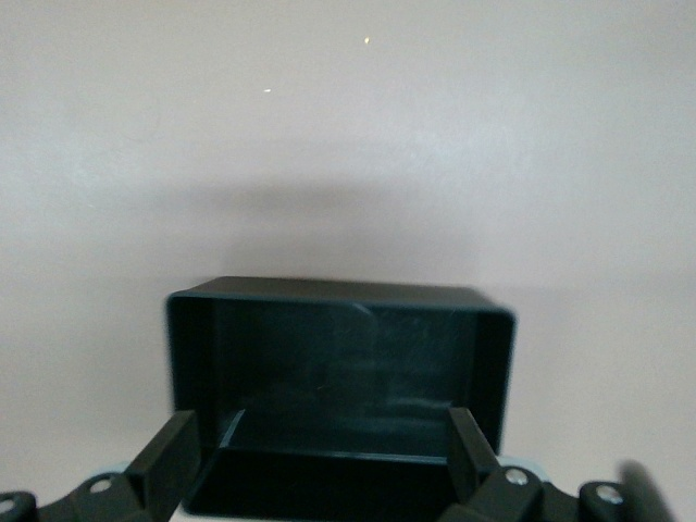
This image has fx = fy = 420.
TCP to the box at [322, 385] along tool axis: 31 centimetres
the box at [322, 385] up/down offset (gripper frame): down 12 centimetres
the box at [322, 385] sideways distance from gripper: left 2 centimetres
